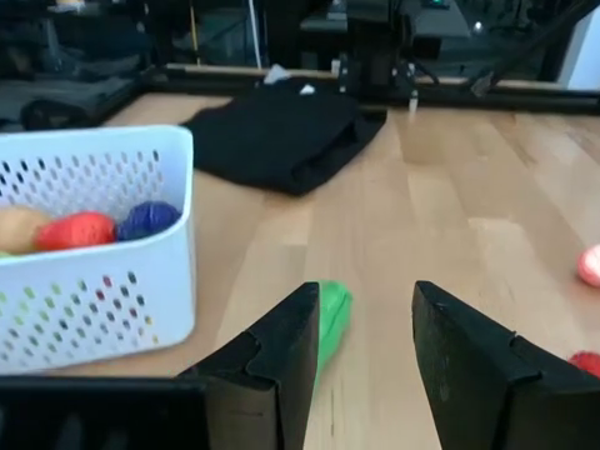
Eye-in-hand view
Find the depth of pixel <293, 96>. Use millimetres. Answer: That's 555 mm.
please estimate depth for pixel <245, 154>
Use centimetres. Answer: About 43.2 cm from the camera.
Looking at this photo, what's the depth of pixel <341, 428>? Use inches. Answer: About 7.9 in.
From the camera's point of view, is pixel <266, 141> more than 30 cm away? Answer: yep
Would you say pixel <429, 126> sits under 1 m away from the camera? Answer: yep
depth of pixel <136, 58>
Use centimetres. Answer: 277.1 cm or so.
